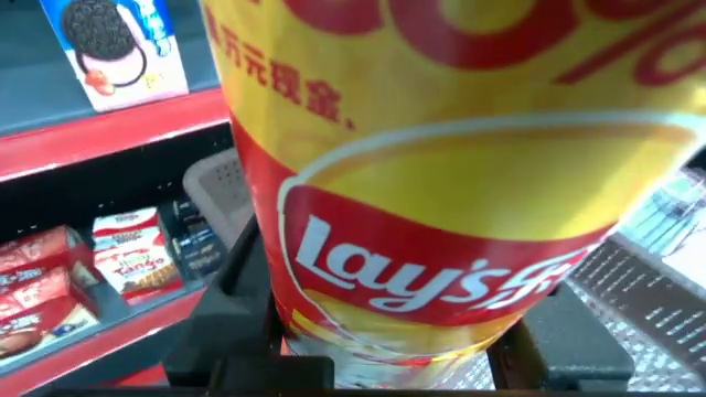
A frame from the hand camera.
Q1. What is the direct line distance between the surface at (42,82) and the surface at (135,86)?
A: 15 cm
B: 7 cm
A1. A

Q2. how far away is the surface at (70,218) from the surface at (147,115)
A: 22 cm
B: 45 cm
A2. B

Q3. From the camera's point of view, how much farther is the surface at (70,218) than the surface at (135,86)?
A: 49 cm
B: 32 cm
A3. B

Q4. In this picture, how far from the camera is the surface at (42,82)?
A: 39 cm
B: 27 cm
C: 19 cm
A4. A

